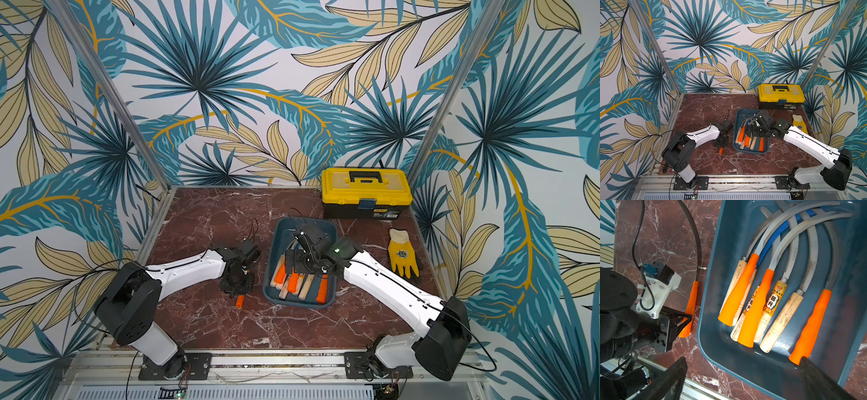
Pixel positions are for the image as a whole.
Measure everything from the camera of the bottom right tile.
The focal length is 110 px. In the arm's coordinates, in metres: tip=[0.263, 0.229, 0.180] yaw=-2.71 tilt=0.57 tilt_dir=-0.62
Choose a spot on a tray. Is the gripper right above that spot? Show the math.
Tray: pixel (709, 297)
Going straight down, the gripper lands at: (763, 327)
Offset right in the image ≈ -0.105 m
Offset up in the image ≈ 0.056 m
Image right, in the arm's axes = (cos(yaw), sin(yaw)) = (cos(-2.71), sin(-2.71)) = (-0.908, -0.418)
Image up, in the arm's axes = (-sin(yaw), cos(yaw)) = (0.418, -0.908)
Move = offset right × image right + offset up × image up = -0.105 × (-0.908, -0.418) + 0.056 × (0.418, -0.908) = (0.119, -0.007) m
Goal = tip + move = (0.263, 0.229) + (0.119, -0.007) = (0.382, 0.222) m
Length of the move = √(0.119² + (-0.007)²) = 0.119 m
Lined up (within 0.02 m)? 0.119 ≥ 0.02, so no
